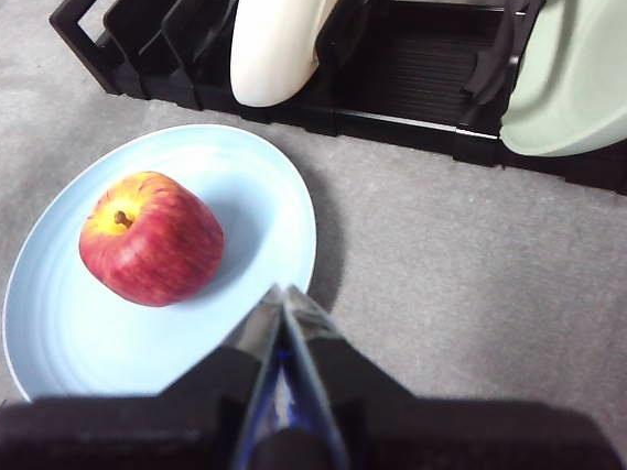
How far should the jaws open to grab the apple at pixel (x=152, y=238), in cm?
~7.5 cm
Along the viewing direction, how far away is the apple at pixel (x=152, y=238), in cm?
~24.8 cm
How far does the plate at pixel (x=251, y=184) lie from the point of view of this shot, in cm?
~32.5 cm
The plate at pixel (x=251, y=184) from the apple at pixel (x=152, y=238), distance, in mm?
~94 mm
